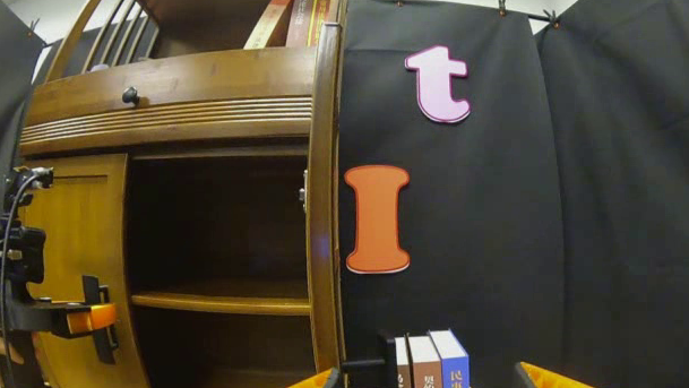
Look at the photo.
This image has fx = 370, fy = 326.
closer one (the spot at pixel (440, 250), the spot at pixel (464, 382)): The spot at pixel (464, 382)
the spot at pixel (246, 251) distance from viewpoint: 869 mm
the spot at pixel (412, 206) z distance from camera: 1006 mm
